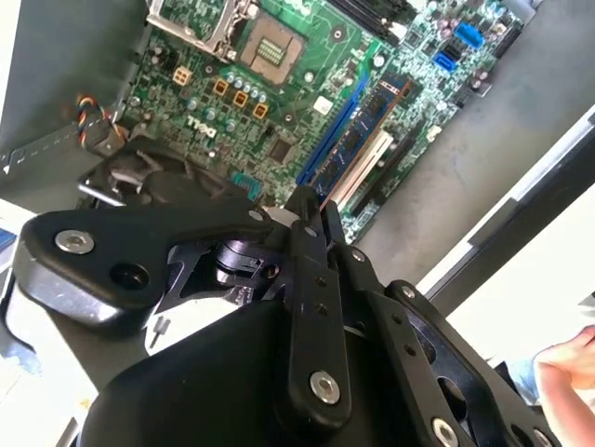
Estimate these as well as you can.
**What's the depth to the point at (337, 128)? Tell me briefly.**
It's 31.8 cm away.

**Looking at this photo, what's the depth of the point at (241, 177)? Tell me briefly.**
Estimated at 34.4 cm.

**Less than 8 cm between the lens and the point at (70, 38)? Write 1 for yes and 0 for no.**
0

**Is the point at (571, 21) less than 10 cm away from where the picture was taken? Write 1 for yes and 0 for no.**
0

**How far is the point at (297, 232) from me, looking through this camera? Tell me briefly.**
Looks like 12.0 cm.

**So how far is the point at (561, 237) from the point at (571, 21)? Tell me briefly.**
It's about 23.3 cm.

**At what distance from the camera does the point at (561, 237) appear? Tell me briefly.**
Somewhere near 38.8 cm.

